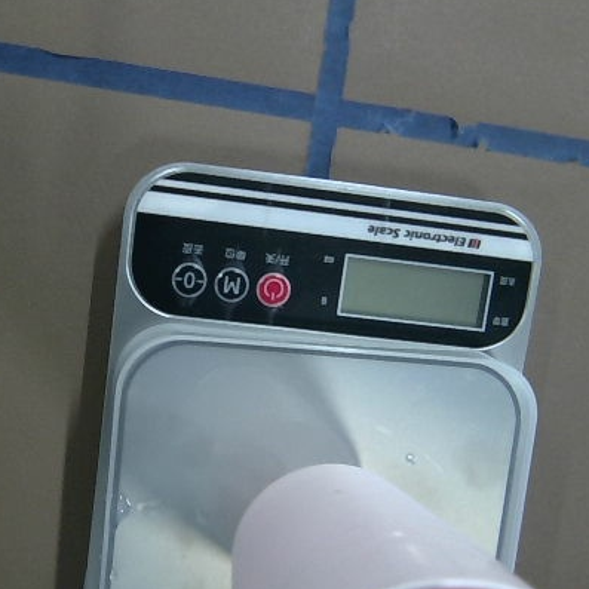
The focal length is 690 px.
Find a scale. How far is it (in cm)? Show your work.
Location: (304, 322)
Edges: (104, 418), (529, 463)
Apparent size = sqrt((529 - 104)**2 + (463 - 418)**2) = 427 px
Real size ~ 14.8 cm
Depth = focal length * real size / apparent size = 690 * 14.8 / 427 = 23.9 cm
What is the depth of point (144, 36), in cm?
24.3
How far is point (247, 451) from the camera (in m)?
0.229
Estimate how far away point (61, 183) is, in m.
0.246
